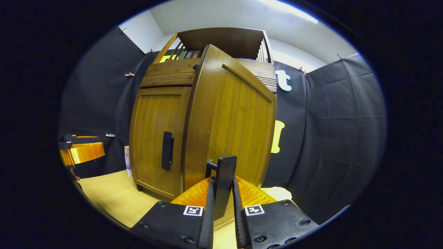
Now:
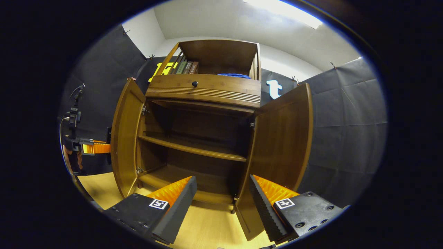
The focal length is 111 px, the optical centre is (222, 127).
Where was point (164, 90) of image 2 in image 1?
[161, 77]
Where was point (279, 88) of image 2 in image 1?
[288, 78]
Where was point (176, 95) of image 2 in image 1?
[174, 81]
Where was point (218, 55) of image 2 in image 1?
[221, 43]
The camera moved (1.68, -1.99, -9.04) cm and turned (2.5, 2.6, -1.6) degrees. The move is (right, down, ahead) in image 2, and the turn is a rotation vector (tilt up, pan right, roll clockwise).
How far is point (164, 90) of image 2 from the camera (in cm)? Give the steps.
In image 1: (161, 77)
Lens distortion: too large to triangulate
Depth by eye: about 44.8 cm
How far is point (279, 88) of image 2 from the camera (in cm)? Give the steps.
In image 1: (288, 78)
Lens distortion: too large to triangulate
Depth by eye: about 104.0 cm
